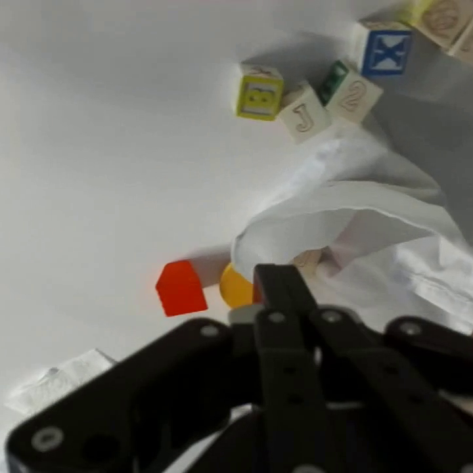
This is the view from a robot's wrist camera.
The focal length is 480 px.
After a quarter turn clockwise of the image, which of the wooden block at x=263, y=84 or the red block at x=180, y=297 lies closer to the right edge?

the wooden block

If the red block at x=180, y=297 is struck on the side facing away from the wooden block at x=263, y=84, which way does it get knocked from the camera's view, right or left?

right

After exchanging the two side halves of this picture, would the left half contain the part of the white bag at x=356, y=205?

yes

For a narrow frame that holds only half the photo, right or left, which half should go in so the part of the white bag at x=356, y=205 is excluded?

left

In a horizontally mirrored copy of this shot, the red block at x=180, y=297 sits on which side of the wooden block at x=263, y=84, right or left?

right

